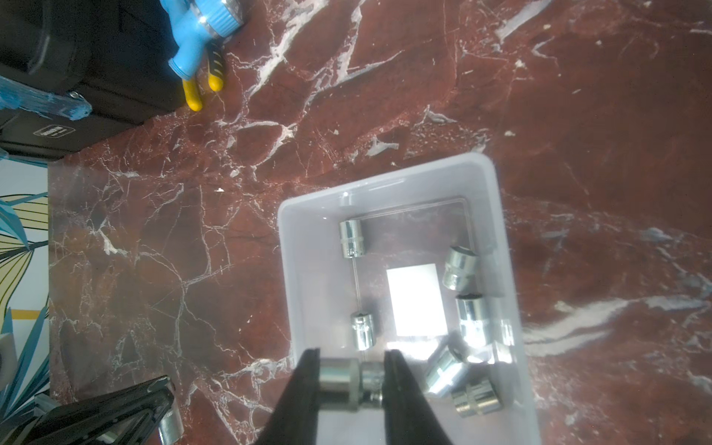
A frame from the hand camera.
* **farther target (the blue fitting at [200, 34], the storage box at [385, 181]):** The blue fitting.
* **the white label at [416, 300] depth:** 17.9 cm.
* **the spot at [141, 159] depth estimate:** 33.7 cm.
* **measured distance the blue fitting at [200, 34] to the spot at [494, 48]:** 25.5 cm.
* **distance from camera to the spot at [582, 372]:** 14.2 cm.
